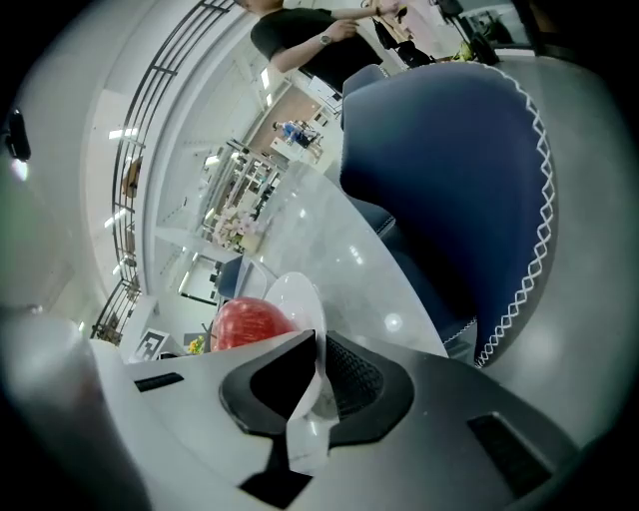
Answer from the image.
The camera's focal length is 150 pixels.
What is the distance between the point at (185, 237) and the point at (353, 266), measured point to point in cm?
Answer:
351.3
Is the point at (275, 272) or is the point at (185, 237) the farther one from the camera?
Answer:
point at (185, 237)
The point at (409, 310) closer than the point at (353, 266)? (Y/N)
Answer:
Y
Find the depth of the point at (335, 336). In cm, please.
Answer:
9.3
between the point at (228, 240) and the point at (394, 288) which is further from camera
Answer:
point at (228, 240)
Give an estimate of the distance between the point at (275, 272) and the point at (394, 288). In cm, please.
Answer:
27.3
